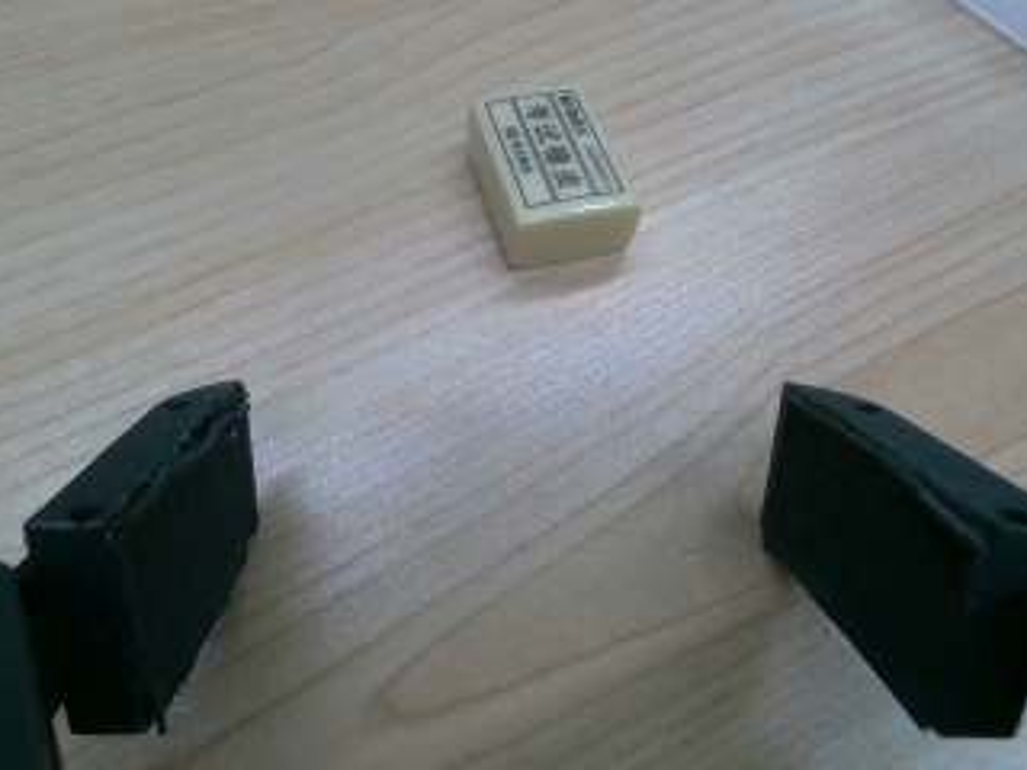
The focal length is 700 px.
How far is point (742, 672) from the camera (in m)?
0.09
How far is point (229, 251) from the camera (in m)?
0.13
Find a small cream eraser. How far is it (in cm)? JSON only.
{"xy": [563, 200], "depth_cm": 11.8}
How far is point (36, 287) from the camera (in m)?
0.12
